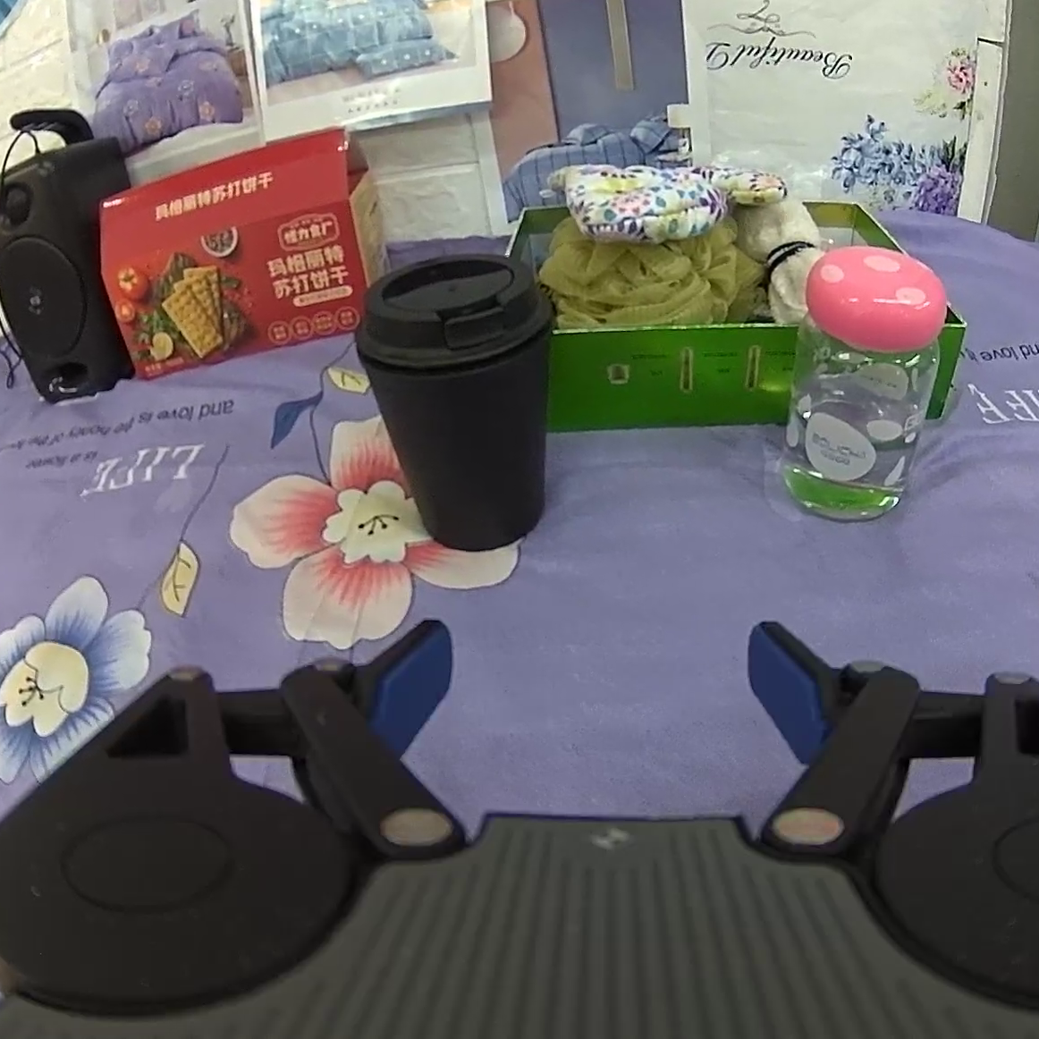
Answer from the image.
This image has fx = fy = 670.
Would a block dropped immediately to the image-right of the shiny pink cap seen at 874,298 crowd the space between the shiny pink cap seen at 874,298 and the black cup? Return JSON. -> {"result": "no"}
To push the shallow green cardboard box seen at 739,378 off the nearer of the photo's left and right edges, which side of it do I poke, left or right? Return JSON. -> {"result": "left"}
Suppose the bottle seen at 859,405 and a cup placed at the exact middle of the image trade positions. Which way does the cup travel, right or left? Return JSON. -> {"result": "right"}
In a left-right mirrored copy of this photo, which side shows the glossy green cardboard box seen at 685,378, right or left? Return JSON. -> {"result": "left"}
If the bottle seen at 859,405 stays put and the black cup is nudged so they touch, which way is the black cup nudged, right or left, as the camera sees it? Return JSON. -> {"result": "right"}
